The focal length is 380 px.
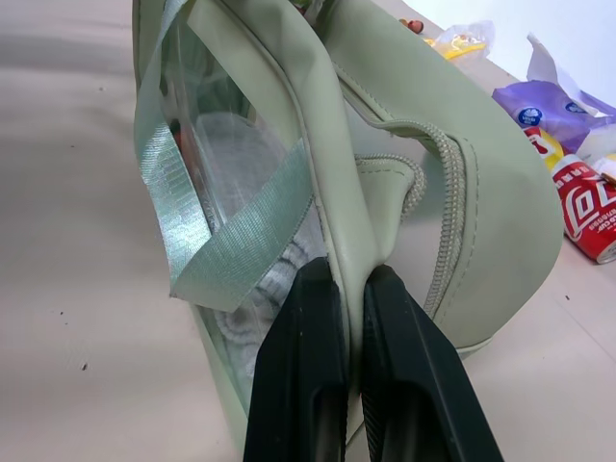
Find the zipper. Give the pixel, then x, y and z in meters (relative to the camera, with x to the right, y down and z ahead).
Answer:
(448, 222), at (0.035, -0.002, 0.092)

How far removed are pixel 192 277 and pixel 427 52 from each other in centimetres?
10.1

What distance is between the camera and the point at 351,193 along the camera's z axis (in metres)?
0.084

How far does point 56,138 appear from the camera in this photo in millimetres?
291

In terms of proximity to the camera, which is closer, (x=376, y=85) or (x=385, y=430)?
(x=385, y=430)

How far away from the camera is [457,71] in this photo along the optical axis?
108 millimetres

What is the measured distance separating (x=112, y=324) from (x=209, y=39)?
0.490ft

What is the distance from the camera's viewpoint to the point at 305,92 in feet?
0.328

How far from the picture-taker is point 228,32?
136mm

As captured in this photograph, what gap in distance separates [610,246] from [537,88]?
19.5cm

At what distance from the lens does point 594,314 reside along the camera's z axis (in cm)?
29.9

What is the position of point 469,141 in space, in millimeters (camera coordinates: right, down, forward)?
(40, -22, 91)

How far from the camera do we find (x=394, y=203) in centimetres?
8.7

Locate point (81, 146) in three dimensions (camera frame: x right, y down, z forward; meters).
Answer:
(-0.172, -0.065, 0.290)

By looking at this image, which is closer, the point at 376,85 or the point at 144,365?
the point at 376,85

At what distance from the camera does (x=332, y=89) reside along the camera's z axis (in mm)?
100

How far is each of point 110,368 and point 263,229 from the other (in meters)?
0.130

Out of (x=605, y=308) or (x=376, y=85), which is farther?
(x=605, y=308)
